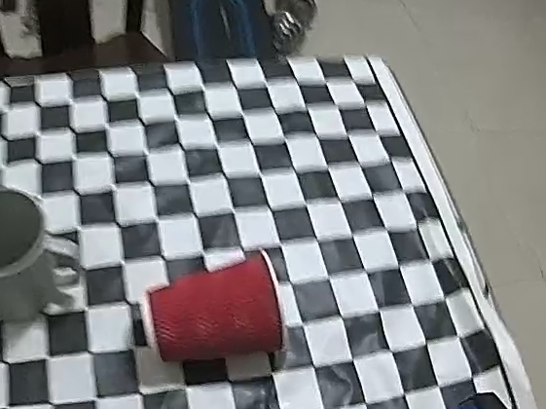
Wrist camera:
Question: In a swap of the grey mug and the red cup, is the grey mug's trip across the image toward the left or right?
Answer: right

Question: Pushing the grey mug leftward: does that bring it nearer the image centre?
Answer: no

